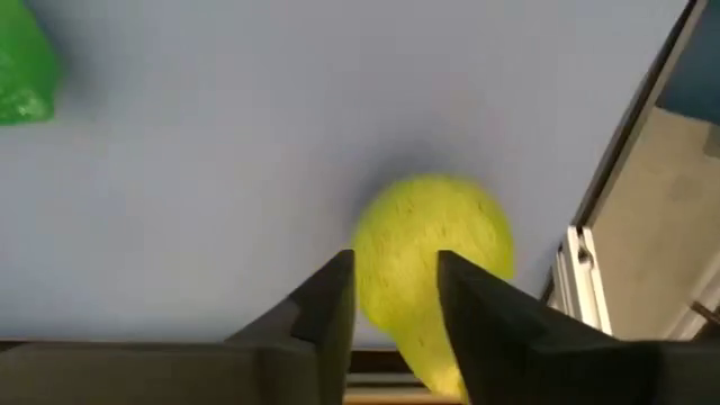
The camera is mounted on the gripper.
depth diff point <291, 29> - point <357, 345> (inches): -3.6
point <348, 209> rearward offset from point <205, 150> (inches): 1.1
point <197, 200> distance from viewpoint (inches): 7.4
